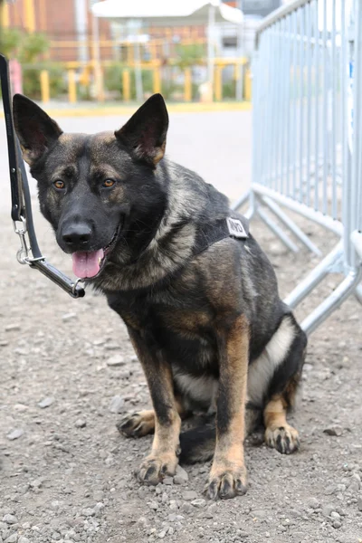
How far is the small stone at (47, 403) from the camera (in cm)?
329.7
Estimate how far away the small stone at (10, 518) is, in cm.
234.8
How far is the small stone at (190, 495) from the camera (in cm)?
248.8
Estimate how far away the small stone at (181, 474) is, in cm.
261.6
